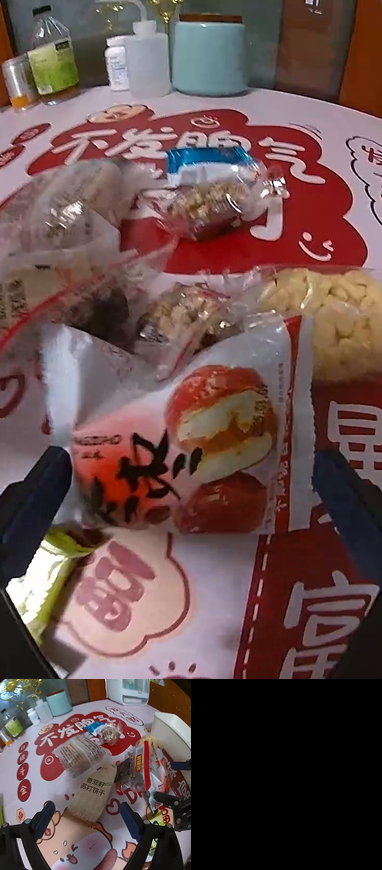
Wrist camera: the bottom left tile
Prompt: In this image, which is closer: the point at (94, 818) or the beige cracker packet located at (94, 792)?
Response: the point at (94, 818)

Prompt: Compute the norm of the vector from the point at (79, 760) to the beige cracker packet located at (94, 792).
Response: 6.2 centimetres

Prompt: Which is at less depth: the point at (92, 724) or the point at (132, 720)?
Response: the point at (92, 724)

